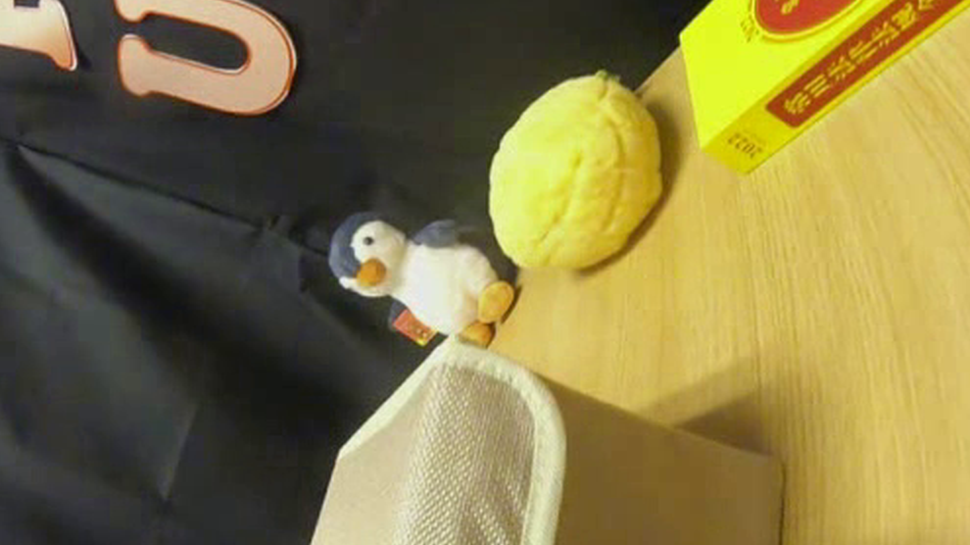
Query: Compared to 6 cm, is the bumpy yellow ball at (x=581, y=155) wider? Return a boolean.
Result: True
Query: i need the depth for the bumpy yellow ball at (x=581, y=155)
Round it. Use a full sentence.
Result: The picture puts the bumpy yellow ball at (x=581, y=155) at a depth of 43 cm.
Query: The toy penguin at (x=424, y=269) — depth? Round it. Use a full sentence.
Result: Measured from the camera, the toy penguin at (x=424, y=269) is 67 cm away.
